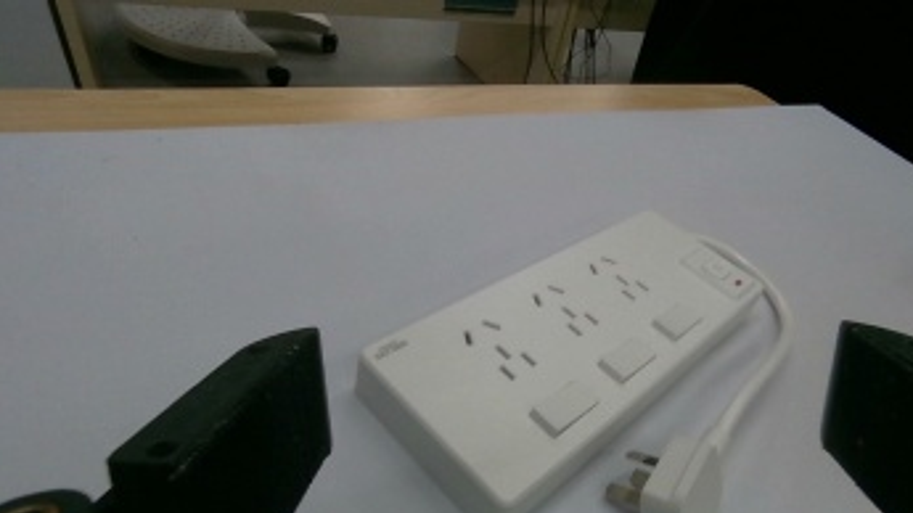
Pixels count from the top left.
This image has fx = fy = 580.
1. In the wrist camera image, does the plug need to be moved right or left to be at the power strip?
left
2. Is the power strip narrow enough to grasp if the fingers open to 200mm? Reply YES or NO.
YES
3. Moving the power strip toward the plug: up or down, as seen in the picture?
down
